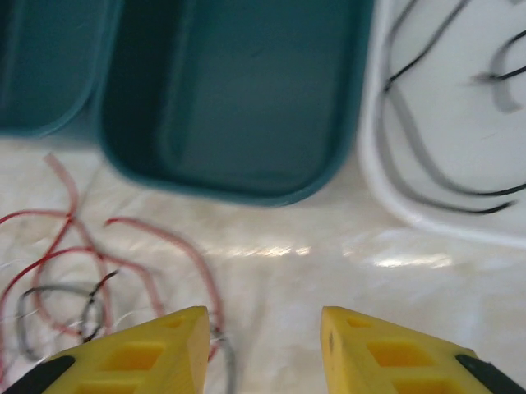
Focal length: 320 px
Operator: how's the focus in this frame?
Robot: blurry, out of focus
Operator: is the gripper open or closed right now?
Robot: open
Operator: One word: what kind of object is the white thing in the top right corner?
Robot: tray
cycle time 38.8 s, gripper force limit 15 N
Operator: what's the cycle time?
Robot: The cycle time is 38.8 s.
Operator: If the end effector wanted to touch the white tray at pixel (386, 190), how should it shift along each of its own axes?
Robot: 6.5 cm to the right, 0.3 cm up and 8.6 cm forward to get there.
